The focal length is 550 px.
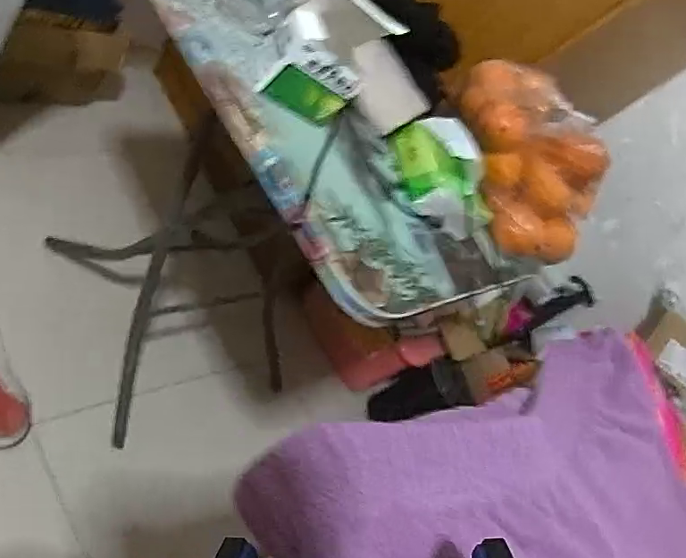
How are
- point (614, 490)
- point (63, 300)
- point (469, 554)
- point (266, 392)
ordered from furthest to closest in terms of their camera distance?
1. point (266, 392)
2. point (63, 300)
3. point (614, 490)
4. point (469, 554)

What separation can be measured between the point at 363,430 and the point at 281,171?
1.173ft

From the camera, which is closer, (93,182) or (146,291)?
(146,291)

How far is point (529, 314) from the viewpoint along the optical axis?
4.674ft

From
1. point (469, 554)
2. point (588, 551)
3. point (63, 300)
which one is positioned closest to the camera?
point (469, 554)

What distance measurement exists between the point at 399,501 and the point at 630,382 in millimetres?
235

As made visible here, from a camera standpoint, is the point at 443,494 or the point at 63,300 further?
the point at 63,300

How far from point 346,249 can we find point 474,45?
2.264ft

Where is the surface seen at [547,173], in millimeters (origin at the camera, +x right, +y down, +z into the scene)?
(277, -155, 722)

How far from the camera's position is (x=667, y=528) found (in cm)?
22.1

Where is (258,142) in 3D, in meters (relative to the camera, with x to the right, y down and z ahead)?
(-0.073, -0.120, 0.468)

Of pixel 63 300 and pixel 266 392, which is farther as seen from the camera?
pixel 266 392

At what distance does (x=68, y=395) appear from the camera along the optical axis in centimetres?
79.7

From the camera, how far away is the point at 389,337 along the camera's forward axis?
1.22 meters

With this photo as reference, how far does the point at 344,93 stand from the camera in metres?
0.54

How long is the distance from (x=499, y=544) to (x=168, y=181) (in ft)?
4.26

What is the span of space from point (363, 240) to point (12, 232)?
2.434ft

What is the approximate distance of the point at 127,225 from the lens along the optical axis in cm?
110.9

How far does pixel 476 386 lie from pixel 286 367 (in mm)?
449

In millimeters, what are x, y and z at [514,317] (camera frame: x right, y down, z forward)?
(452, 93, 1417)

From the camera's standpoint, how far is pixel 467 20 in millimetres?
956

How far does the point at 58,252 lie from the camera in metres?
0.94

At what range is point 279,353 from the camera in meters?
1.18
